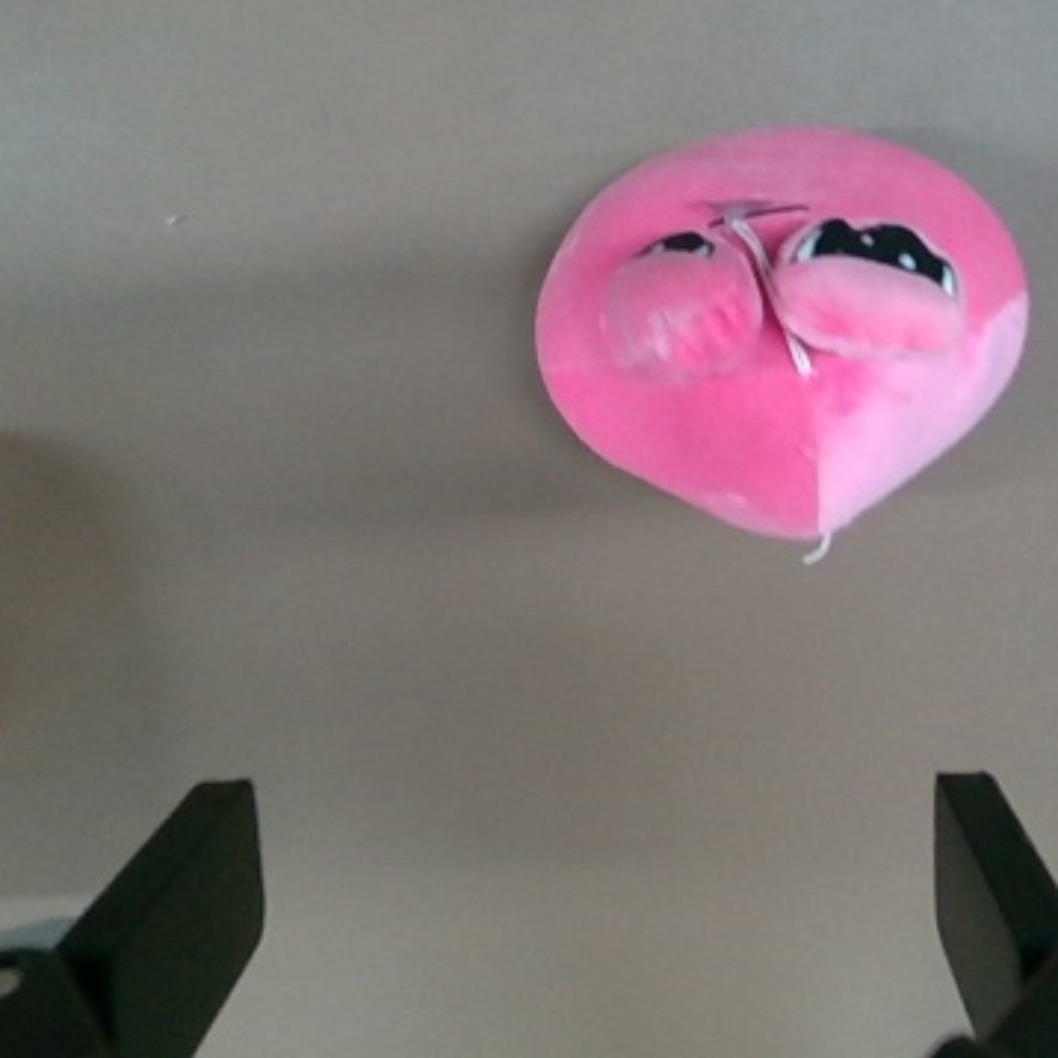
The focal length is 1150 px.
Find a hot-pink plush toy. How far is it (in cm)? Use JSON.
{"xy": [781, 314], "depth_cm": 33.6}
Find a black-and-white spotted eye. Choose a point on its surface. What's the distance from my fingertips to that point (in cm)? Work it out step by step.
Where the fingertips would meet: pixel (599, 793), depth ~ 16.4 cm
Black-and-white spotted eye: pixel (893, 246), depth ~ 34.1 cm
Ahead = object depth - fingertip depth = 34.1 - 16.4 = 17.7 cm
Right of the fingertips ~ 7.6 cm
Down from the fingertips ~ -9.9 cm
Straight-line distance = sqrt(ahead**2 + right**2 + down**2) = sqrt(17.7**2 + 7.6**2 + (-9.9)**2) = 21.7 cm
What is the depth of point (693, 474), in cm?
40.8
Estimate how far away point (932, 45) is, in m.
0.482
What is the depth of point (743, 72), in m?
0.490
